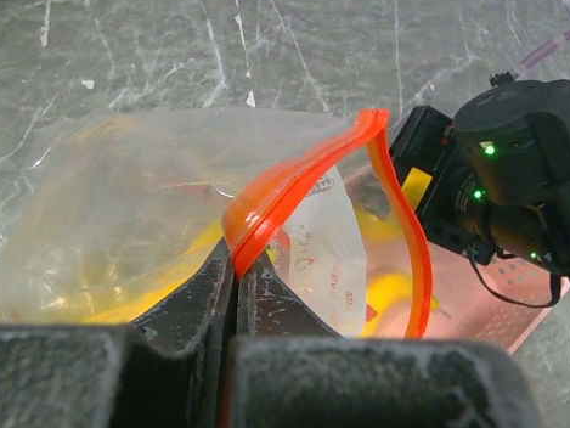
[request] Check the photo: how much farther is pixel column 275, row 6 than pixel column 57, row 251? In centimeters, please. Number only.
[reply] 20.4
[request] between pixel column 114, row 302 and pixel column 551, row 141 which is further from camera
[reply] pixel column 114, row 302
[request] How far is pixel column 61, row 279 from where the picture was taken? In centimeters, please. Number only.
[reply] 39.2
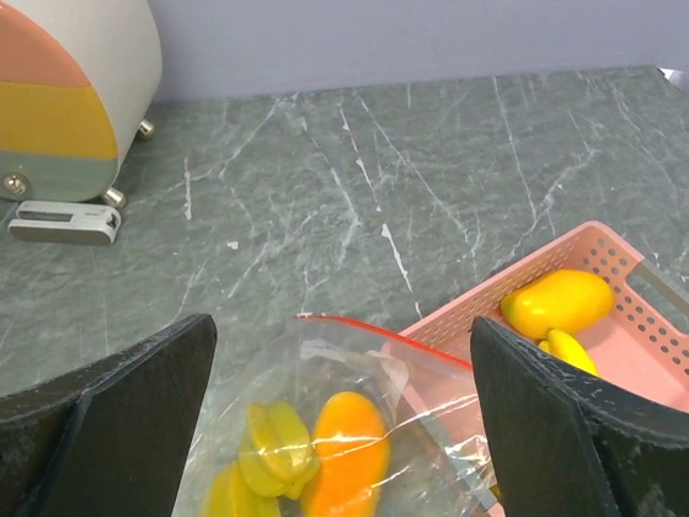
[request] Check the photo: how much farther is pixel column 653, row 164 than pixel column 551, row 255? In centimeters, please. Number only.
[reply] 20.4
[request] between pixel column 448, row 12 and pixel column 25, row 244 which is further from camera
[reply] pixel column 448, row 12
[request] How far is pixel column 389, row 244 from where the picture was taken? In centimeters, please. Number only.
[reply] 56.6
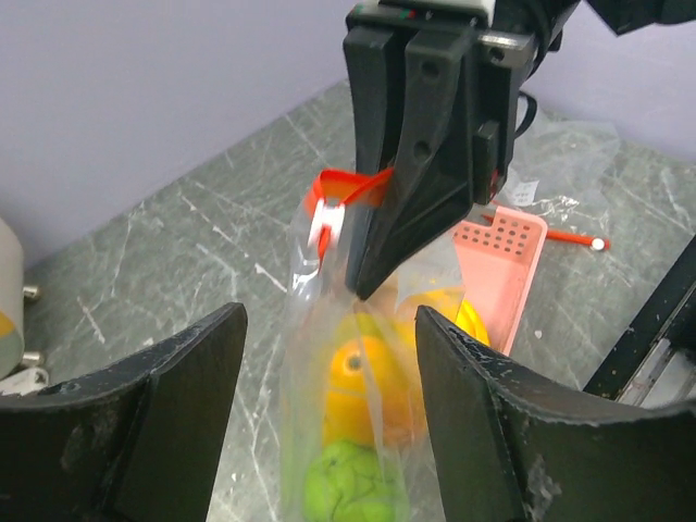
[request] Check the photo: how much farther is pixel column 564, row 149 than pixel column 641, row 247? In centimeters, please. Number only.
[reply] 13.8
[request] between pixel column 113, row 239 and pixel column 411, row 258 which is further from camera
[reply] pixel column 113, row 239
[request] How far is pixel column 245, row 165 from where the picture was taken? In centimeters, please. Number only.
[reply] 77.6
